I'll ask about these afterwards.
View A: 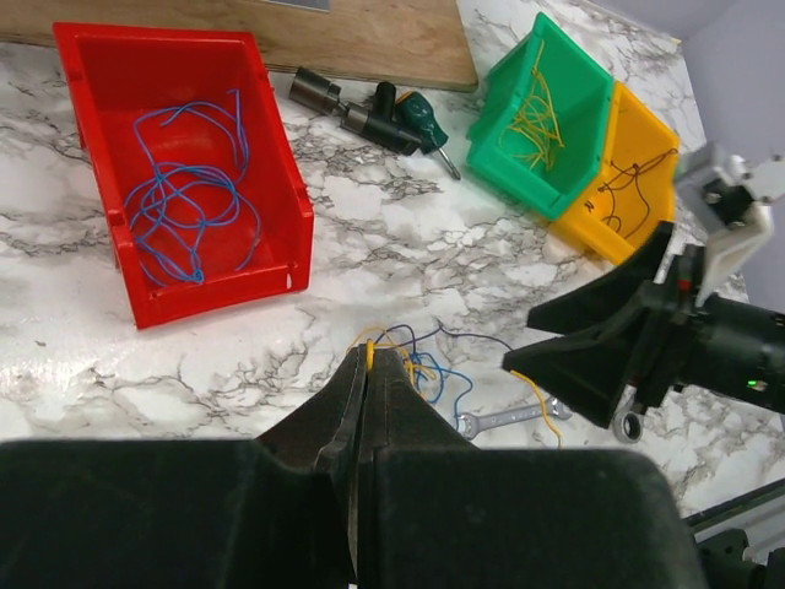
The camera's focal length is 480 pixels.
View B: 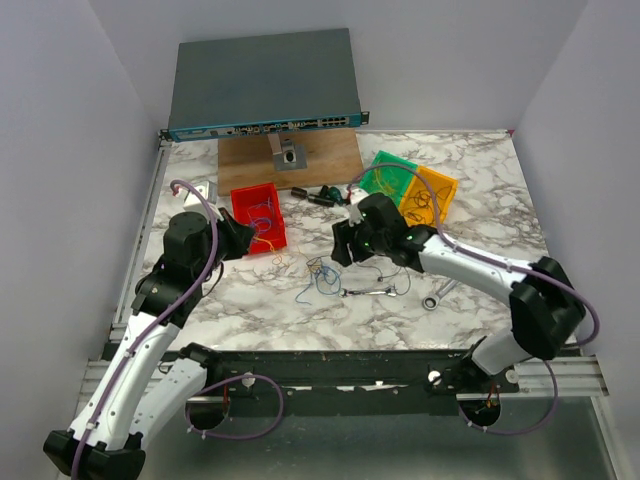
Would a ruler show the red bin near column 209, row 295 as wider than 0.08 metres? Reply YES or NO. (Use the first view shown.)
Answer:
YES
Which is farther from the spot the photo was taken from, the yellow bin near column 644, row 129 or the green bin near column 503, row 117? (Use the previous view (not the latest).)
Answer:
The yellow bin
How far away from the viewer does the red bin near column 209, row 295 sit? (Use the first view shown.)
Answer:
0.317 metres
